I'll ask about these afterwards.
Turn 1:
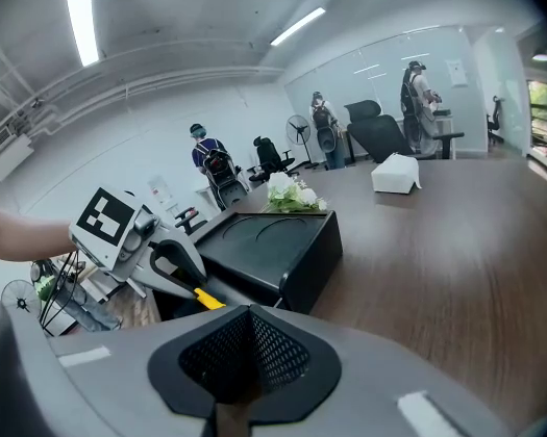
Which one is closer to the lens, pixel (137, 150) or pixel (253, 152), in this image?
pixel (137, 150)
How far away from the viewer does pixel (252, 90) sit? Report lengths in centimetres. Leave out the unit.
332.4
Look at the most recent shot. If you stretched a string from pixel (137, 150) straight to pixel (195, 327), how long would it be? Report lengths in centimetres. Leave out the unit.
315.0
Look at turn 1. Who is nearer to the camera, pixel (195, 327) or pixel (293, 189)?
pixel (195, 327)
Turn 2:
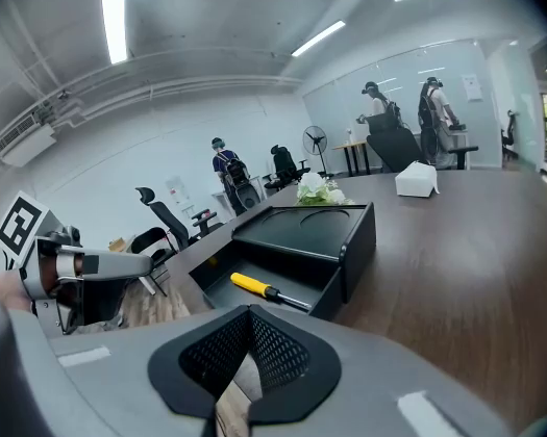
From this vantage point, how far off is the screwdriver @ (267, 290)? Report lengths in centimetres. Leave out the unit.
21.6
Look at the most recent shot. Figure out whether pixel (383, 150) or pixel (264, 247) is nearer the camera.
pixel (264, 247)
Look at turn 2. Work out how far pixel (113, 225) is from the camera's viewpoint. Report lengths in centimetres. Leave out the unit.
178.8
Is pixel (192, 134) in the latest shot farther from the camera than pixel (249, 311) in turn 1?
Yes.
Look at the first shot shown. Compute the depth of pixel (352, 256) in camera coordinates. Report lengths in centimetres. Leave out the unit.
23.8
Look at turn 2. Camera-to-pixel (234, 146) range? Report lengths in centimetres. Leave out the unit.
305.6
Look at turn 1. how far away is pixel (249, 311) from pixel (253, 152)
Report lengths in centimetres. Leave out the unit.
373.8
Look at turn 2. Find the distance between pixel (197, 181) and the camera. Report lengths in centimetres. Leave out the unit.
264.0
